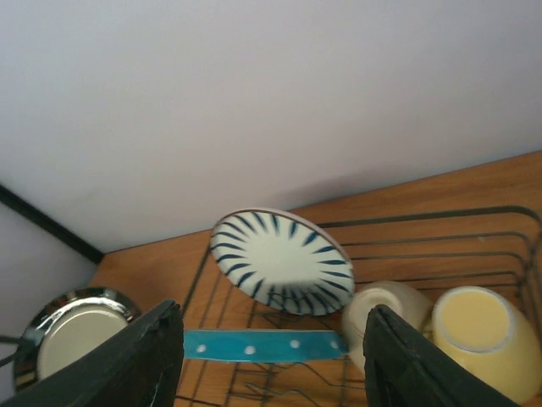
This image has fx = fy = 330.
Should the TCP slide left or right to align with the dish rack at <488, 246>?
right
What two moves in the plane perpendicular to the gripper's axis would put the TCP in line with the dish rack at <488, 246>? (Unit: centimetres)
right 27.0 cm, down 16.9 cm
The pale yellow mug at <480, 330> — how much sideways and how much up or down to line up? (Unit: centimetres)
right 16.2 cm, down 13.6 cm
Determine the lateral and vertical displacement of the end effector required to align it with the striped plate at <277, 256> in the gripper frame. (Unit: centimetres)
right 0.3 cm, down 19.4 cm
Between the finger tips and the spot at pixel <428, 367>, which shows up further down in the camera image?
the spot at pixel <428, 367>
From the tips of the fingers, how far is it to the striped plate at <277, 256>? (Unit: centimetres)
34.6 cm
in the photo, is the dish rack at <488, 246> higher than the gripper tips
yes
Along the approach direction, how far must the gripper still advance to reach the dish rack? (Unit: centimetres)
27.6 cm
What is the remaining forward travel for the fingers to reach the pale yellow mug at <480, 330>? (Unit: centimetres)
11.4 cm
